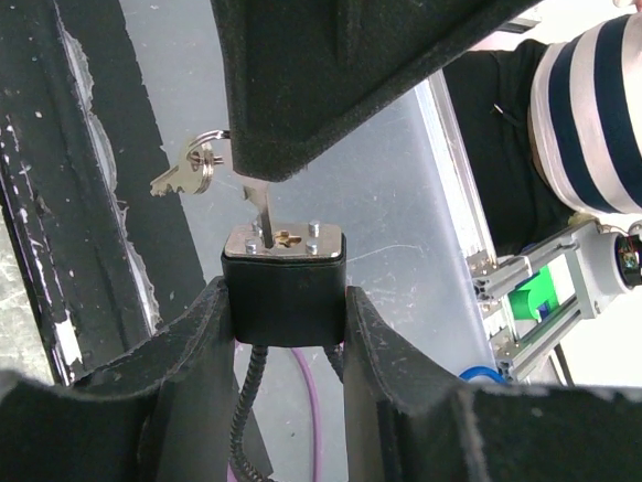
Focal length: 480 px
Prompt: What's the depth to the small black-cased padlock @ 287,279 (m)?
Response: 0.124 m

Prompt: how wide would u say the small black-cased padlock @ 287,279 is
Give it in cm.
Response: 3.1 cm

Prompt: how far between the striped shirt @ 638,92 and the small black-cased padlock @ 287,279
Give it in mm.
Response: 875 mm

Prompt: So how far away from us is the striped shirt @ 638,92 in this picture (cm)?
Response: 77.2 cm

